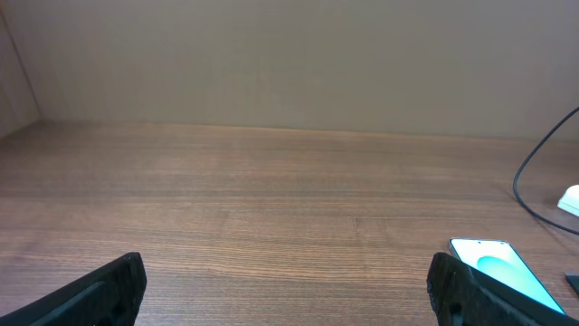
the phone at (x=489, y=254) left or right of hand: right
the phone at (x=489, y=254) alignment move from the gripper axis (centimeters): right by 22.3, down by 16.2
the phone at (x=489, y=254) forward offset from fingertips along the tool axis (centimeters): 17.6
